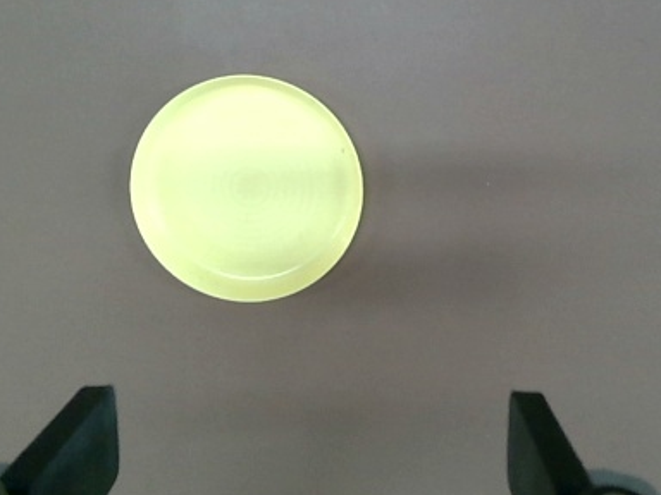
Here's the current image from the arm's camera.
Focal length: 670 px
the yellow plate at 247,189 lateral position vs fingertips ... Left 8.0 cm.
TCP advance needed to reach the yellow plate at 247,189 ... 38.5 cm.
